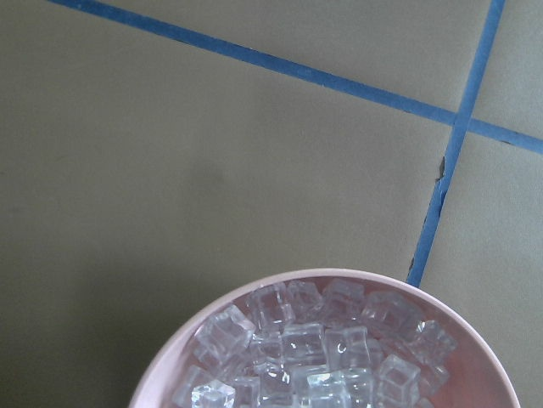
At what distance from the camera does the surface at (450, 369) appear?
9.3 inches
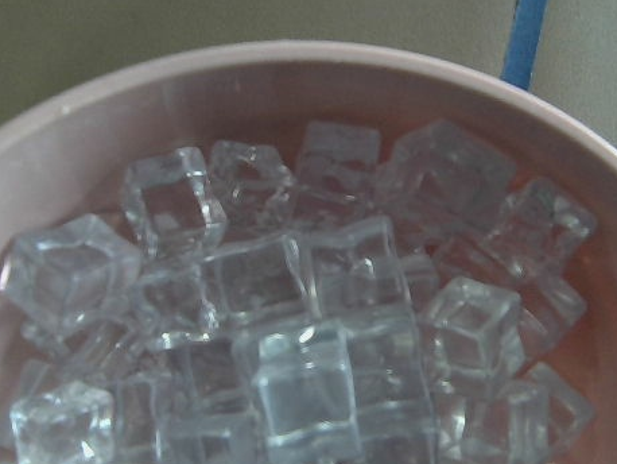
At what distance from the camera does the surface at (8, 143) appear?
4.4 inches
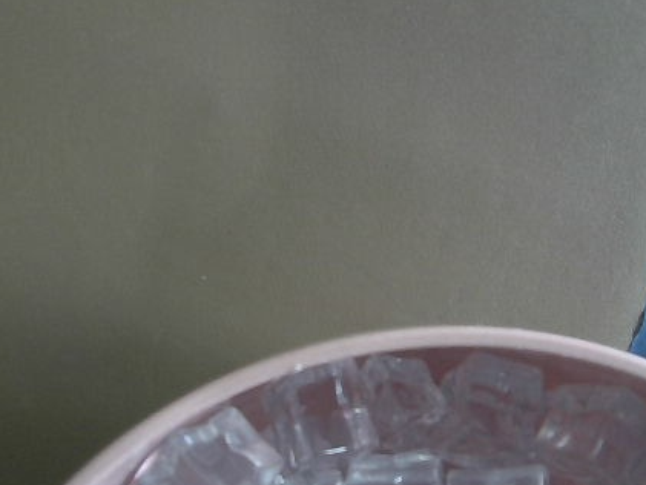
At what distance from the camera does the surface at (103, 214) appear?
8.8 inches
